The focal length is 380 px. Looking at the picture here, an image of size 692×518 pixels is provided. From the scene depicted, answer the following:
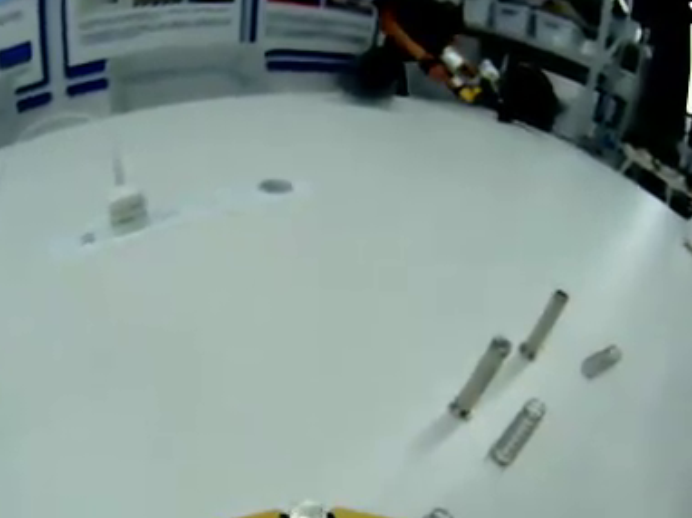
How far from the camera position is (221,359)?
21.4 cm

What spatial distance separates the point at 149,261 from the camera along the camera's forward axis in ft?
0.931

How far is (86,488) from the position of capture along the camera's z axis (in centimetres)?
12.8

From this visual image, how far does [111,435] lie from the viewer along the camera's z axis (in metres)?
0.156

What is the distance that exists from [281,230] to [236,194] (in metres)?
0.093

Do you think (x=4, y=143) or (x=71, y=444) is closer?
(x=71, y=444)

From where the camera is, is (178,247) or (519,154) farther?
(519,154)

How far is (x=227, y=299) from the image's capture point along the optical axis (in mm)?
260

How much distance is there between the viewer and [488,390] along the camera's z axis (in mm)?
230

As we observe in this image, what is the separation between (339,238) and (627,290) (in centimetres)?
38.2

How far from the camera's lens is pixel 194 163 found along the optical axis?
18.57 inches

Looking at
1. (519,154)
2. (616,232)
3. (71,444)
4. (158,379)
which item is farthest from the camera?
(519,154)

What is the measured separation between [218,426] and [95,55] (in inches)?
78.19

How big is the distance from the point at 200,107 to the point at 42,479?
0.825 m

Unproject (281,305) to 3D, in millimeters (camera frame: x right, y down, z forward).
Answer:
(-45, 32, 265)

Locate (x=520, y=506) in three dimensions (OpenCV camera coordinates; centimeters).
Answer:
(10.1, 12.7, 16.2)

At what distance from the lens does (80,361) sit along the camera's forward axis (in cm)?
19.0

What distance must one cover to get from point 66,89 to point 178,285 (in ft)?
6.063

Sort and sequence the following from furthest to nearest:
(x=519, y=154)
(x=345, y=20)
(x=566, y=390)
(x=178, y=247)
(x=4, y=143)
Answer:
(x=345, y=20) → (x=4, y=143) → (x=519, y=154) → (x=178, y=247) → (x=566, y=390)

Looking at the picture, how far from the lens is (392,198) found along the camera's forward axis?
45.5cm

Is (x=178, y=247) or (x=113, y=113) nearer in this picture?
(x=178, y=247)

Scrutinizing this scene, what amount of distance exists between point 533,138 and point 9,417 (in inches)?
58.84

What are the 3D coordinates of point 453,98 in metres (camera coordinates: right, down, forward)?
(0.480, -0.716, 1.549)
